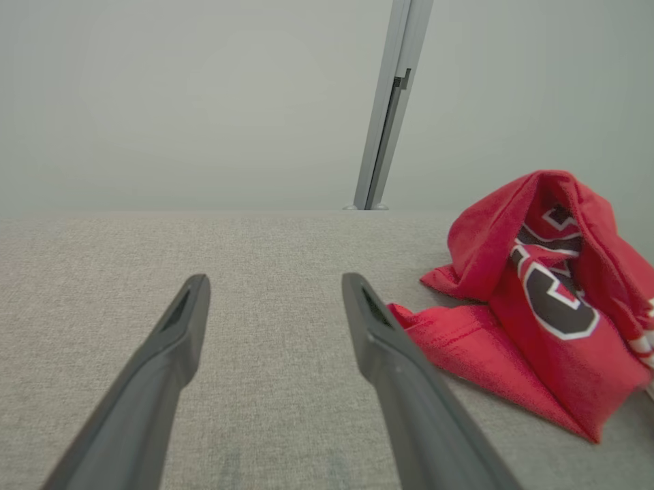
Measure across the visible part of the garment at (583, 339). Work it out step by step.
Real size ≈ 10.1 cm
Edges: (530, 409), (645, 261)
Apparent size = √((645 - 530)² + (409 - 261)²) = 187 px
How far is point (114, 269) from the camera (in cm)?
27.6
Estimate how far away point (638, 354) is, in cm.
16.7
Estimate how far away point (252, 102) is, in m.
0.558
